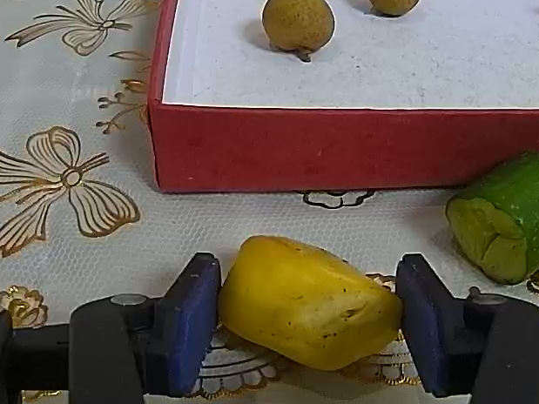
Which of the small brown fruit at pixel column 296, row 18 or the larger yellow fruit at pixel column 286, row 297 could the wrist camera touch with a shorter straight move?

the larger yellow fruit

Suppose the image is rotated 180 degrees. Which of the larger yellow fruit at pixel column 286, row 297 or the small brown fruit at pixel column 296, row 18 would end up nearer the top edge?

the larger yellow fruit

